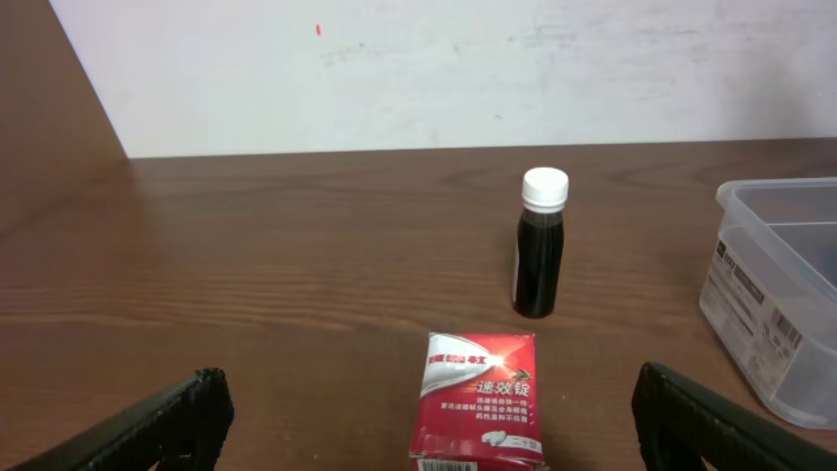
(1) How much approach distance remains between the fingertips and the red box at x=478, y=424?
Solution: roughly 6.8 cm
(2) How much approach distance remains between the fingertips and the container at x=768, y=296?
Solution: roughly 12.4 cm
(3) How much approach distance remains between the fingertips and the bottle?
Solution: roughly 19.2 cm
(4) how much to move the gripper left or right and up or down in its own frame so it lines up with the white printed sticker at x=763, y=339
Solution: 19.6 cm right / 8.6 cm down
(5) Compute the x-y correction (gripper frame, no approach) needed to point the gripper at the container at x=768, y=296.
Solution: 19.3 cm right / 6.0 cm down
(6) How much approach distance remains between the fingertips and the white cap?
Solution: roughly 19.2 cm
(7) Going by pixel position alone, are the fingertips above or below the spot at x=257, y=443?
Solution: above
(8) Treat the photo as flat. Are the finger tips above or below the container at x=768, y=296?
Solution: below
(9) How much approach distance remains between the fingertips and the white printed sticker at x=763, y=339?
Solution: roughly 11.9 cm
